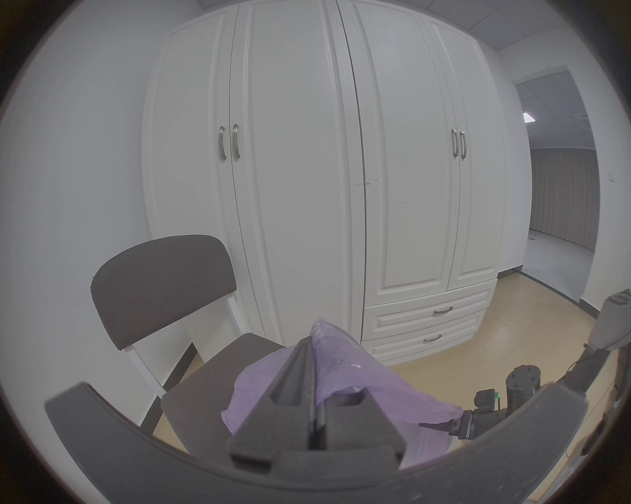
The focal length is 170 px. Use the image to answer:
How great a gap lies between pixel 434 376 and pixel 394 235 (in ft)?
2.565

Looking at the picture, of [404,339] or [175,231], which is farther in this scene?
[404,339]

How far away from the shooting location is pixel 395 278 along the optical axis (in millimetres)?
592

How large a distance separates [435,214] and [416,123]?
0.323 meters

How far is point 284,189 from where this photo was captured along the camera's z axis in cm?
48.6

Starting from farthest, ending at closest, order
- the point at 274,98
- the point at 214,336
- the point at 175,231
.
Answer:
the point at 214,336, the point at 175,231, the point at 274,98

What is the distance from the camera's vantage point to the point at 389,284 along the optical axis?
598 mm

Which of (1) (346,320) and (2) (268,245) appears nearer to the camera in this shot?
(2) (268,245)

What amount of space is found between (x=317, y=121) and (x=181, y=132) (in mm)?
457

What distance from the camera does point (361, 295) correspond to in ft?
1.982

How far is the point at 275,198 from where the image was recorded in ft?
1.615

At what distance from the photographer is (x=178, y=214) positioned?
0.488 metres

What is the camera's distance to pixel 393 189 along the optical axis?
49.7 cm

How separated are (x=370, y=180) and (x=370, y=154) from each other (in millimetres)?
83

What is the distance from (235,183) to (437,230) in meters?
0.713

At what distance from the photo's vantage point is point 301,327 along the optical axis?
64.0cm

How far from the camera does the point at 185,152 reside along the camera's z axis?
0.427 metres

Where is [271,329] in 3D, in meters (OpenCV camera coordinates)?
(-0.173, 0.309, 0.638)

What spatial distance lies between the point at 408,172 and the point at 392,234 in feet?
0.705

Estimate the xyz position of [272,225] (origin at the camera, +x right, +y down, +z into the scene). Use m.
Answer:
(-0.133, -0.083, 0.517)

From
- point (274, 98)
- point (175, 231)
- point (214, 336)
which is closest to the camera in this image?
point (274, 98)

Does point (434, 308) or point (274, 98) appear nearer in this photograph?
point (274, 98)

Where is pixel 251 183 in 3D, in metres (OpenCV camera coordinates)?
(-0.193, -0.210, 0.475)
